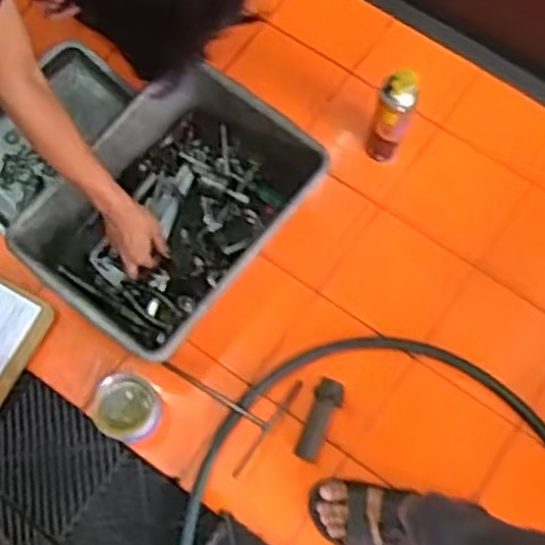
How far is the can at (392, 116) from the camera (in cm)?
135.8
